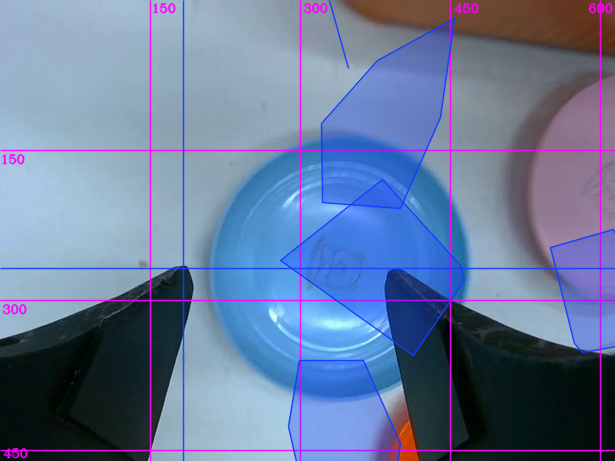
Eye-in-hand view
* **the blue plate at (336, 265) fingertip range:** 6 inches
